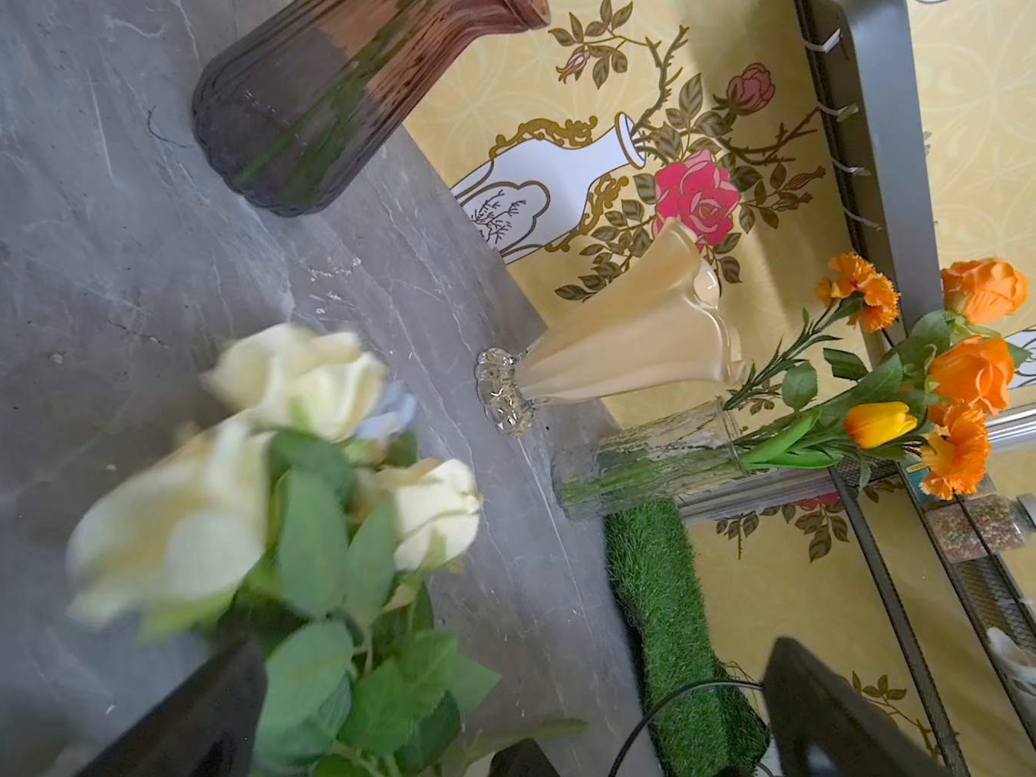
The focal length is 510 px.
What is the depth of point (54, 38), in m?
0.270
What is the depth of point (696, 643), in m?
0.733
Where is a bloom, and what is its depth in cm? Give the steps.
Location: (986, 289)
Edge pixels: (982, 260), (989, 321)
Size in the image = sqrt((989 - 982)^2 + (321 - 260)^2) = 61 px
Actual size ≈ 5.6 cm
Depth = focal length * actual size / size in the image = 510 * 5.6 / 61 = 46.8 cm
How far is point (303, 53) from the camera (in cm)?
28.7
